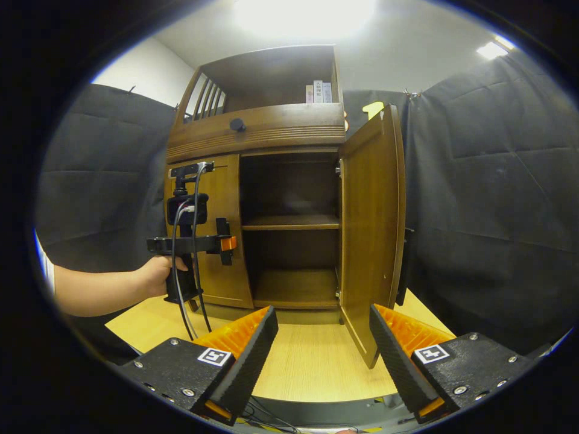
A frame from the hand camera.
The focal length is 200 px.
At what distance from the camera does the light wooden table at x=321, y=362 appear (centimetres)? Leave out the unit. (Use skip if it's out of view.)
37.1
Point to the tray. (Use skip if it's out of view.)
skip
